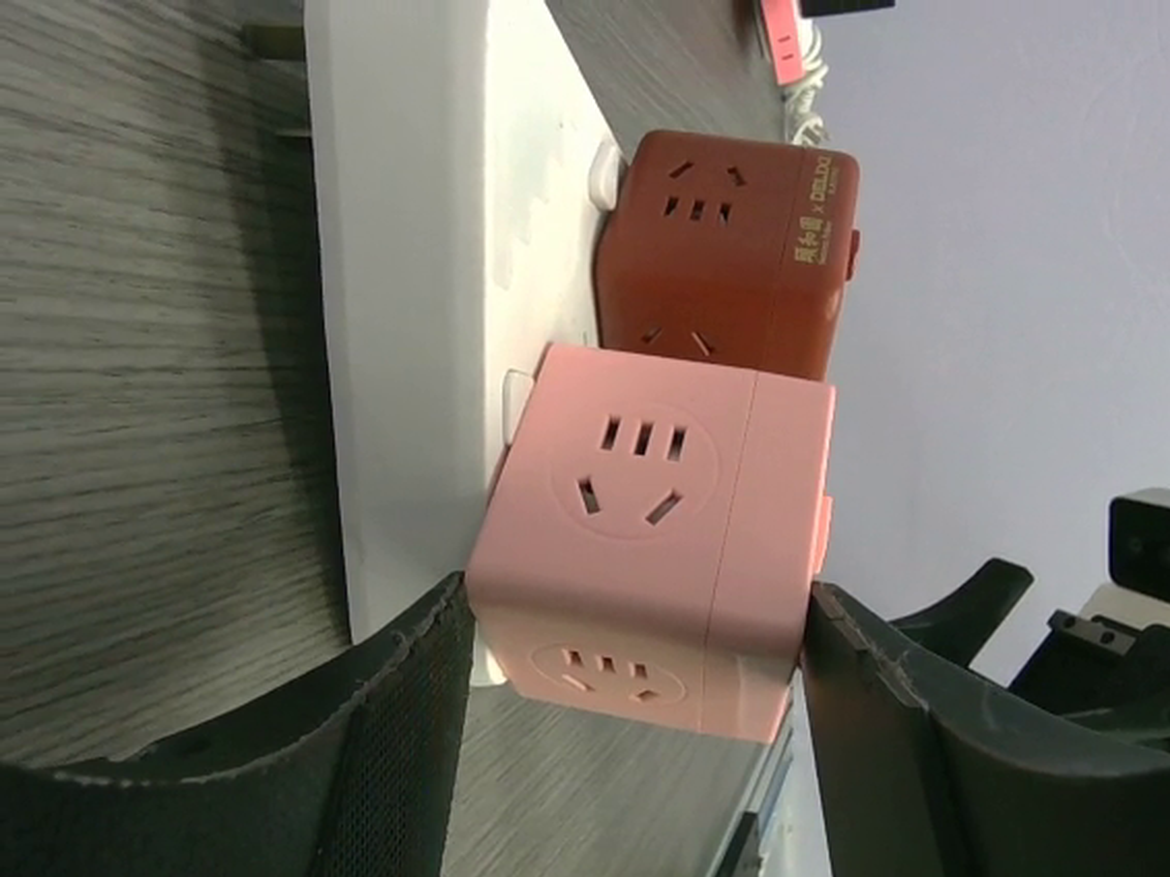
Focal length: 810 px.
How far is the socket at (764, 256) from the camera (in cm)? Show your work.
Physical size ≈ 5.9 cm
Edge pixels: (603, 232), (853, 270)
Size in pixels = √((853 − 603)² + (270 − 232)²) = 253 px
Distance = focal length × physical size ÷ size in pixels = 810 × 5.9 ÷ 253 = 18.9 cm
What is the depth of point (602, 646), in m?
0.145
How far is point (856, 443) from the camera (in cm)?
70.6
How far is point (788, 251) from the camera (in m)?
0.186
